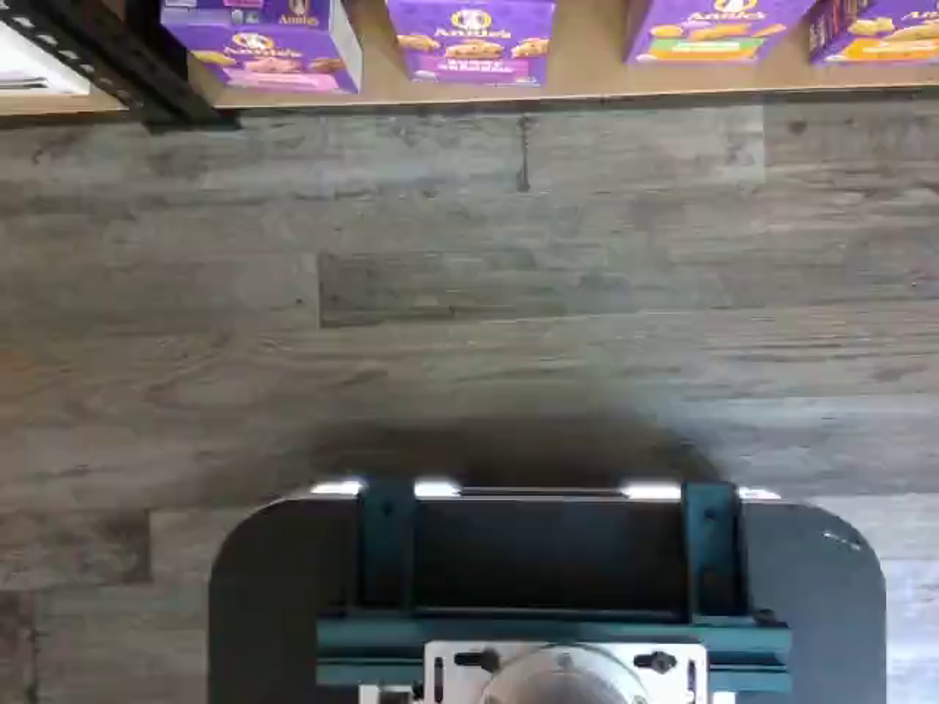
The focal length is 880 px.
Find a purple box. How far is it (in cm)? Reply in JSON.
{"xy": [275, 44], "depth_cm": 82.4}
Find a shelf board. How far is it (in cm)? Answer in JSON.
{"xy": [592, 28], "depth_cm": 91.9}
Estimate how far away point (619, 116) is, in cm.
98.3
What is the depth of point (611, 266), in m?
0.984
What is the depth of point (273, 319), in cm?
100.5
